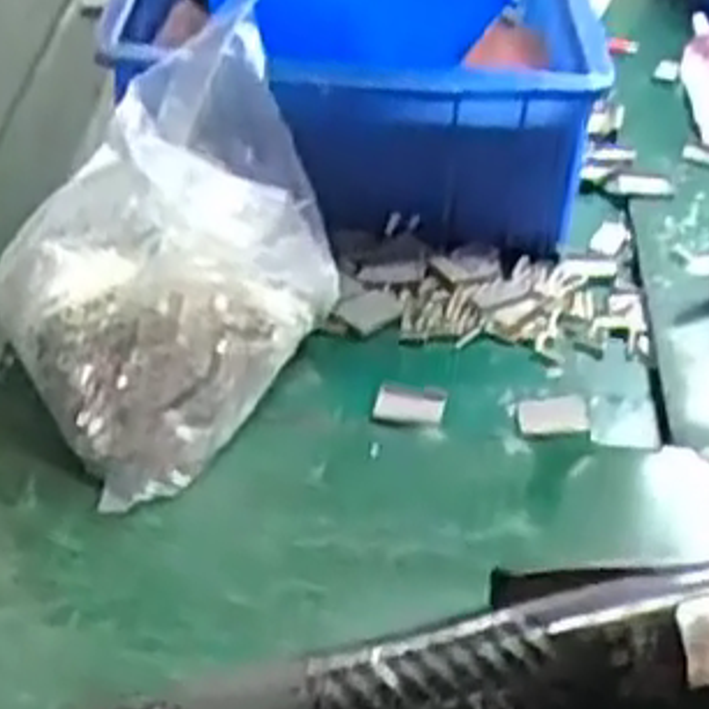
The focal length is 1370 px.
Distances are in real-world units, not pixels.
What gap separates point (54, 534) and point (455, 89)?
0.709 feet

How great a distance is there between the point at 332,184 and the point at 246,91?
0.079 metres

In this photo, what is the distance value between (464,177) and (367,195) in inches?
1.61

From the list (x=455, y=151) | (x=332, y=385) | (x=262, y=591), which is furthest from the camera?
(x=455, y=151)

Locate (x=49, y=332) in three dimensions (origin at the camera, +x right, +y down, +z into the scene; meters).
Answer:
(-0.097, -0.007, 0.447)

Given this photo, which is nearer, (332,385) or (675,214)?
(332,385)

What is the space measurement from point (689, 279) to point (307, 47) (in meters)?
0.175

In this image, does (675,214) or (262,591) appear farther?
(675,214)

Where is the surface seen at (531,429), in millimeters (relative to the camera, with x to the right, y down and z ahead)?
(63, 27, 483)

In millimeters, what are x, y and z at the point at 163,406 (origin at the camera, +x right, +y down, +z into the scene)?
(-60, 16, 444)

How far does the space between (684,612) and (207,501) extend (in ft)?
0.521

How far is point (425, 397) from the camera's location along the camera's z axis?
1.610ft

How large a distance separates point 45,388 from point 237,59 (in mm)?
134

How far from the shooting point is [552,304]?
53.7cm

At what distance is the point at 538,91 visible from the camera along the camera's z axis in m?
0.513

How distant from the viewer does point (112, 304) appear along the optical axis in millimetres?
444

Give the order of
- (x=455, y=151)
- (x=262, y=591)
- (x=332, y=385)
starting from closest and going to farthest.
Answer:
1. (x=262, y=591)
2. (x=332, y=385)
3. (x=455, y=151)

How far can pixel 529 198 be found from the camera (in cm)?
57.5

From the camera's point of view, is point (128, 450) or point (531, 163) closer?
point (128, 450)

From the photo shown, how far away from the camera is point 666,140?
0.667 m

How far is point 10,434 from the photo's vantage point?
46.3 centimetres

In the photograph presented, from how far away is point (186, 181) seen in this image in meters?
0.445

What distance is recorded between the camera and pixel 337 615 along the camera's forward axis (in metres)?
0.408
